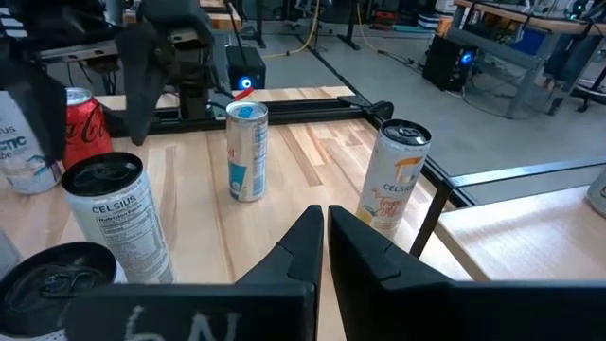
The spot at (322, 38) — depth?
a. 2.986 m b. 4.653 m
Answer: b.
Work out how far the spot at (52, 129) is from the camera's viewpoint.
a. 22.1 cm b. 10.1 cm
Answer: a.
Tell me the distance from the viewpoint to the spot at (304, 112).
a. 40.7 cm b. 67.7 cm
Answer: b.
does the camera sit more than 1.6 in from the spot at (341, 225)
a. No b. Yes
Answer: b.
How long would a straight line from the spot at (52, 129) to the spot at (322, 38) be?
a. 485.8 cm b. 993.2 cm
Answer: a.
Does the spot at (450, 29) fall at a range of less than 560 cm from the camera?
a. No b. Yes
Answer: b.
